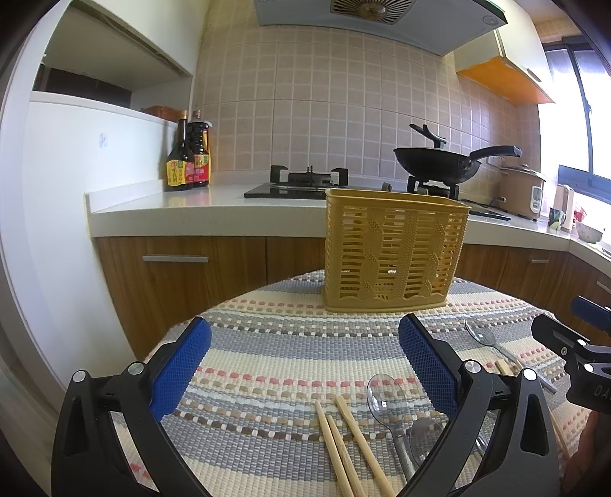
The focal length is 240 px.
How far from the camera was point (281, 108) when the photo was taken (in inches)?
31.75

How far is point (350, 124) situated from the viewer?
2.766 ft

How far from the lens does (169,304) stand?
424 millimetres

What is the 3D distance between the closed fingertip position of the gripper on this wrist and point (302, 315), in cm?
16.0

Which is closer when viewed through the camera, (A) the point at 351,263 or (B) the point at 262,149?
(A) the point at 351,263

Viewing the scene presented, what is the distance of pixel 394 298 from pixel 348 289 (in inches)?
2.44

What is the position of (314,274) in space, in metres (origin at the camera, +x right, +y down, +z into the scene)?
(0.016, 0.034, 0.386)

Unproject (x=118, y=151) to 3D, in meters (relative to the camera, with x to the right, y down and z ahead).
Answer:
(-0.465, -0.256, 0.406)

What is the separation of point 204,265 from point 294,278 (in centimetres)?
16.7

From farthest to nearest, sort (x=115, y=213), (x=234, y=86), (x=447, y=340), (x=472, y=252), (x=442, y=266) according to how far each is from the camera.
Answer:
(x=234, y=86) > (x=472, y=252) > (x=115, y=213) > (x=442, y=266) > (x=447, y=340)

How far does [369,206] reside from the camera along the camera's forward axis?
0.238 meters

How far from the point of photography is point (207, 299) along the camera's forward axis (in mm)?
423

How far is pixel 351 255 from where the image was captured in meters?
0.262

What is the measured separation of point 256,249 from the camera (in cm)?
39.4

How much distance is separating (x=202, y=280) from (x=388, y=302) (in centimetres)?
32.3

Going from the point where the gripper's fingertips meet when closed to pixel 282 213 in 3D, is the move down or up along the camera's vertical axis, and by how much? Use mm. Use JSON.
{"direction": "up", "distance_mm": 97}

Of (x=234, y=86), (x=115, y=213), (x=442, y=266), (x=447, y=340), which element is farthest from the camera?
(x=234, y=86)

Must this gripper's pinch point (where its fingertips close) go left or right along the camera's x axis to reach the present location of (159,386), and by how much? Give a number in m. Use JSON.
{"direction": "left", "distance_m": 0.049}

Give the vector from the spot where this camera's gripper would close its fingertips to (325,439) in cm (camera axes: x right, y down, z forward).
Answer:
(1.6, 10.4, 0.4)

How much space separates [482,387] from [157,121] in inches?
33.81

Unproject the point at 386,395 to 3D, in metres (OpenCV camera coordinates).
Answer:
(0.071, 0.124, 0.170)

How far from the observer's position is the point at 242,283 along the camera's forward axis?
16.38 inches

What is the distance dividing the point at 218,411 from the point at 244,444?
0.038m

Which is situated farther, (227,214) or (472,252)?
(472,252)

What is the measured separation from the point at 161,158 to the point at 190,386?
732mm

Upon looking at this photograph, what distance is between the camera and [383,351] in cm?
22.3

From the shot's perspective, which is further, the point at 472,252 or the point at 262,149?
the point at 262,149
